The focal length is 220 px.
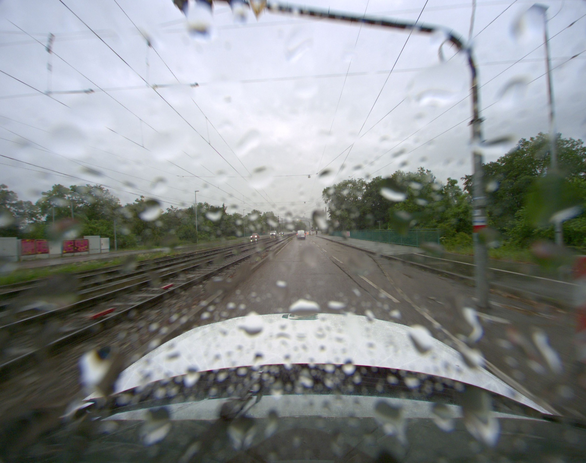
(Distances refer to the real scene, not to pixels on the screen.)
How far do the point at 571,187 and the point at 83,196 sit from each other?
7739 cm

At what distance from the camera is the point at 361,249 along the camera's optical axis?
690 inches

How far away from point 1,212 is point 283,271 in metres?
40.1

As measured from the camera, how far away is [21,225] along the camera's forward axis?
101ft

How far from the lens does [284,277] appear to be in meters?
7.16

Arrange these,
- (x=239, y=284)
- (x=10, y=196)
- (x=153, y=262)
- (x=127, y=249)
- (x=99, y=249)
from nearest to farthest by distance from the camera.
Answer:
(x=239, y=284)
(x=153, y=262)
(x=99, y=249)
(x=127, y=249)
(x=10, y=196)

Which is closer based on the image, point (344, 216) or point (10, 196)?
point (10, 196)

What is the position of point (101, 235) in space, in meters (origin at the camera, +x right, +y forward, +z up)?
(-20.28, 22.78, -0.59)

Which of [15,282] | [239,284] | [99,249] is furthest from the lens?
[99,249]

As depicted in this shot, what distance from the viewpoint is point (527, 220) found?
91.4ft

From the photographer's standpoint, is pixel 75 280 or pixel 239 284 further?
pixel 75 280

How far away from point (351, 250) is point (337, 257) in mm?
5126

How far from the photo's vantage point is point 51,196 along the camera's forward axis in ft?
129

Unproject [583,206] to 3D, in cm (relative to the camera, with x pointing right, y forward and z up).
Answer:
(3020, 2313, 246)

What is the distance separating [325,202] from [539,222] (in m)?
50.5

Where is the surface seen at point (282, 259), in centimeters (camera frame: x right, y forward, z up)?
(-78, 1200, -159)

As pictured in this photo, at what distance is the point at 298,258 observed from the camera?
1235 centimetres

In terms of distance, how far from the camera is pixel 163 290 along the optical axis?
6245 mm

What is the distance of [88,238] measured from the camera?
769 inches

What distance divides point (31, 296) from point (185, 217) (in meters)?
65.5

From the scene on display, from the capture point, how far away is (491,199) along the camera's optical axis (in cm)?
4352

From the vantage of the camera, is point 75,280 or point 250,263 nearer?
point 75,280

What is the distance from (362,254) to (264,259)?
665cm
